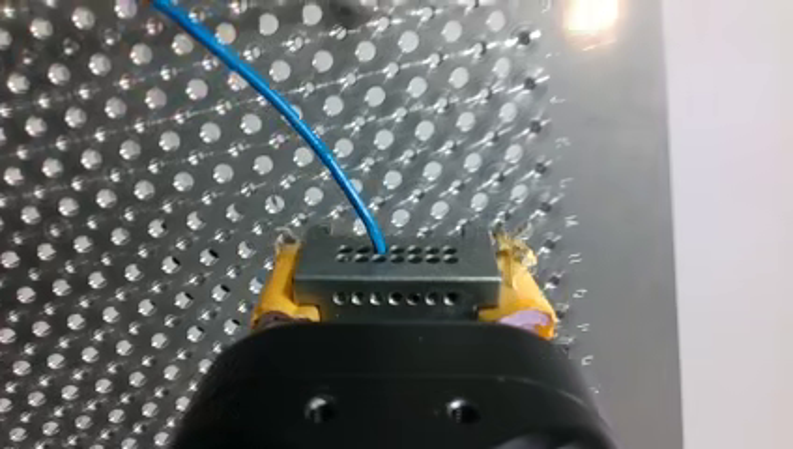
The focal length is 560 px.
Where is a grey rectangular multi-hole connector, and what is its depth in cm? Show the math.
Pixel: (432, 281)
Edges: (296, 275), (500, 275)
Span in pixels = 500 - 296 = 204 px
Real span ~ 4.3 cm
Distance = focal length * real span / span in pixels = 560 * 4.3 / 204 = 11.8 cm
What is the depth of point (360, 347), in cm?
8.4
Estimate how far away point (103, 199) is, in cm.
28.0
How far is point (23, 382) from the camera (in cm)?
31.4
